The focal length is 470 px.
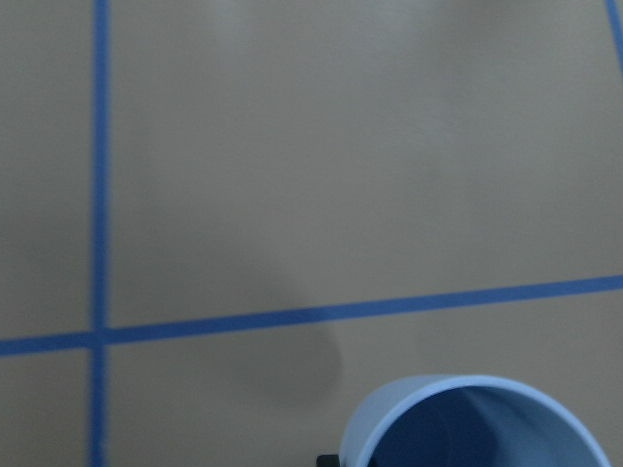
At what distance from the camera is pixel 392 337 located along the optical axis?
30.5cm

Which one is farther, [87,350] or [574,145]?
[574,145]

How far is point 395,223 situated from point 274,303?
9.9 centimetres

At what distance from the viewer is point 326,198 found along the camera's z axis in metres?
0.318

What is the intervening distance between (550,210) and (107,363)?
317 millimetres

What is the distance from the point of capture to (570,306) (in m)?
0.325

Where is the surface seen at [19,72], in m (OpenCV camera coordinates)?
(-0.195, -0.107, 0.309)

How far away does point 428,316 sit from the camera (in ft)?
1.020

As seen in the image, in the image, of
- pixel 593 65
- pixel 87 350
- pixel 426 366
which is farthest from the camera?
pixel 593 65

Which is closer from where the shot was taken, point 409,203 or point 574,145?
point 409,203

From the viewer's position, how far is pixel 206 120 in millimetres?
319

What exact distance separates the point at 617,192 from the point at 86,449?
0.402m

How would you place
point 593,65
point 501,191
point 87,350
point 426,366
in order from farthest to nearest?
point 593,65 → point 501,191 → point 426,366 → point 87,350

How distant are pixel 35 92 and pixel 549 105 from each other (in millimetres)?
367

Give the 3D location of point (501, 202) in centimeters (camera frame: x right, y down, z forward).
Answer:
(13.6, -2.2, 33.4)

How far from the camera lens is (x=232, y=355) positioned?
0.961 feet

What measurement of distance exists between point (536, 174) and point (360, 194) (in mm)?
134

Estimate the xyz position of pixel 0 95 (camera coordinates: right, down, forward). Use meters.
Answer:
(-0.204, -0.091, 0.305)

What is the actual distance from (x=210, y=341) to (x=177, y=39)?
209 millimetres

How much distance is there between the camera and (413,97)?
1.116ft

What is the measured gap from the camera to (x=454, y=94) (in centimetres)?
34.5

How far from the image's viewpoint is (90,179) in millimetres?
302

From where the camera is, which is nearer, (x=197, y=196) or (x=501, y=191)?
(x=197, y=196)
